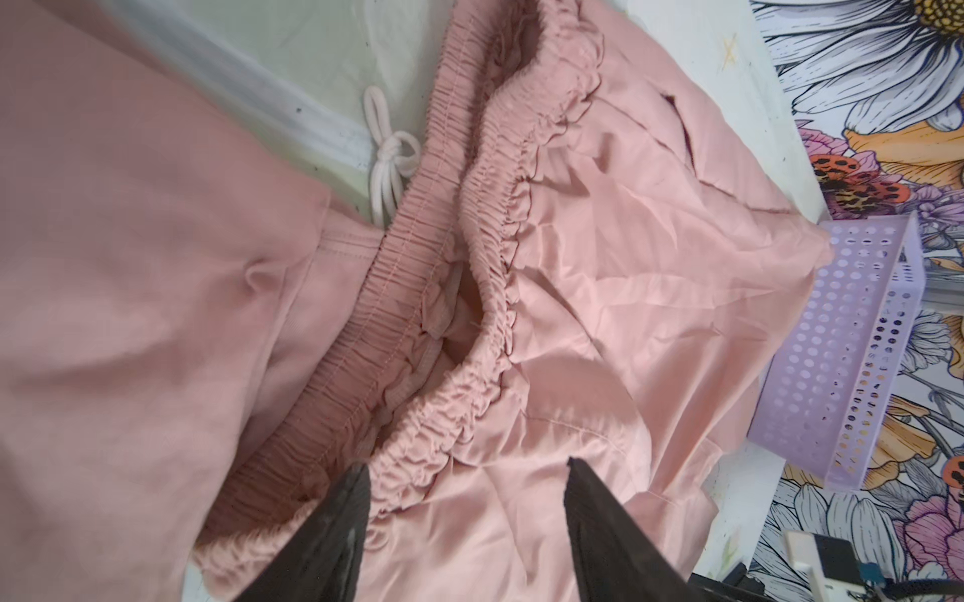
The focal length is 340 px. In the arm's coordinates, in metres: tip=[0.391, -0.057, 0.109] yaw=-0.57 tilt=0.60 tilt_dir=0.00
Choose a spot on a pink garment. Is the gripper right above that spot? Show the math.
Pink garment: pixel (584, 291)
Spot straight below the gripper: (402, 402)
Offset right in the image ≈ 0.133 m
Offset up in the image ≈ 0.030 m
Image right, in the arm's axes = (cos(yaw), sin(yaw)) = (cos(-0.57), sin(-0.57)) = (0.842, -0.540)
Image up, in the arm's axes = (-sin(yaw), cos(yaw)) = (0.540, 0.842)
Move = offset right × image right + offset up × image up = 0.133 × (0.842, -0.540) + 0.030 × (0.540, 0.842) = (0.128, -0.047) m
Goal = tip + move = (0.391, -0.057) + (0.128, -0.047) = (0.519, -0.104) m
Distance to move = √(0.128² + (-0.047)²) = 0.136 m
Lined up (within 0.02 m)? 0.136 ≥ 0.02, so no
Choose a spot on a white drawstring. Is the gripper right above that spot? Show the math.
White drawstring: pixel (393, 166)
Spot straight below the gripper: (402, 402)
Offset right in the image ≈ 0.014 m, after correcting for the viewing angle (in raw pixels, the point is left of the landing spot)
Offset up in the image ≈ 0.095 m
Image right, in the arm's axes = (cos(yaw), sin(yaw)) = (cos(-0.57), sin(-0.57)) = (0.842, -0.540)
Image up, in the arm's axes = (-sin(yaw), cos(yaw)) = (0.540, 0.842)
Move = offset right × image right + offset up × image up = 0.014 × (0.842, -0.540) + 0.095 × (0.540, 0.842) = (0.063, 0.072) m
Goal = tip + move = (0.391, -0.057) + (0.063, 0.072) = (0.454, 0.015) m
Distance to move = √(0.063² + 0.072²) = 0.096 m
Lined up (within 0.02 m)? 0.096 ≥ 0.02, so no
